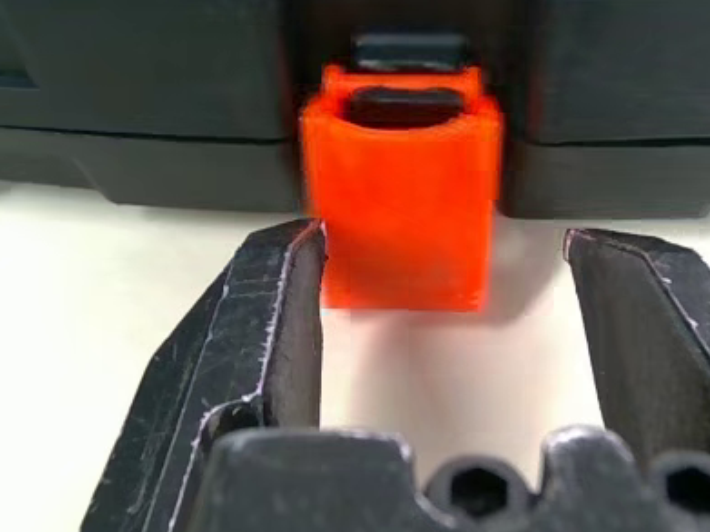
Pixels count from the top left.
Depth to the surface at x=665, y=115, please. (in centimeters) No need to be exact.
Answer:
Roughly 10 centimeters from the viewpoint.
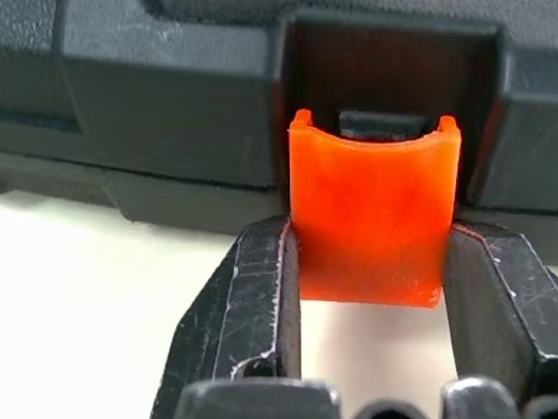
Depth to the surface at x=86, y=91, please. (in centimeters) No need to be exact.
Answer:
Roughly 10 centimeters from the viewpoint.
